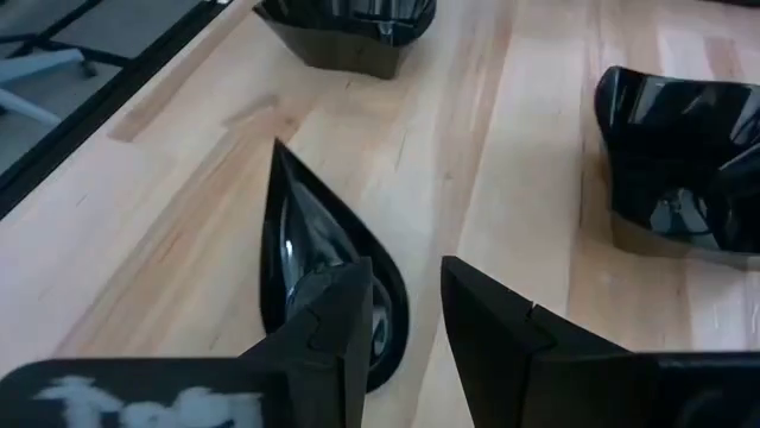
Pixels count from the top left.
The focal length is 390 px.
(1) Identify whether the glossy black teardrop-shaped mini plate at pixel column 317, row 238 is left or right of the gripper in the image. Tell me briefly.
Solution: Easy: left.
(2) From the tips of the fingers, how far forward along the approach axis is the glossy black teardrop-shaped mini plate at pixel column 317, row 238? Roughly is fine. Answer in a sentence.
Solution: I'd say 32 mm.
